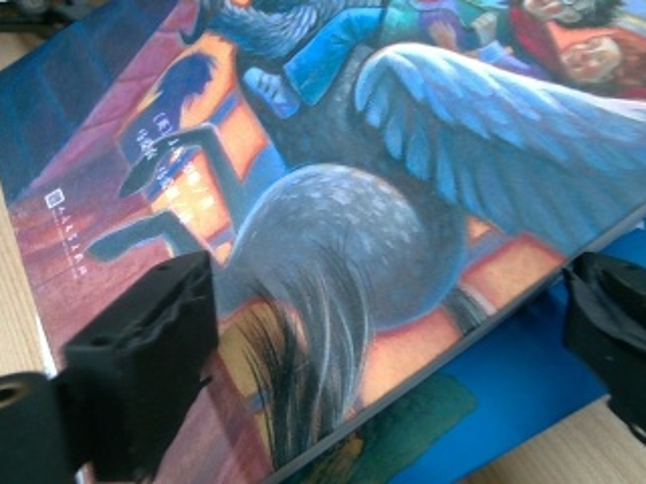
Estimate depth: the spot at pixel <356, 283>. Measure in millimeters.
Around 98 millimeters.
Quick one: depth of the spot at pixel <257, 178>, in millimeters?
Around 116 millimeters.
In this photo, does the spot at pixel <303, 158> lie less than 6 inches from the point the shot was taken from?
Yes.
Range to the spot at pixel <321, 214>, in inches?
Around 4.2 inches.
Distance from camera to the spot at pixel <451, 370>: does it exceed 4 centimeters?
Yes.
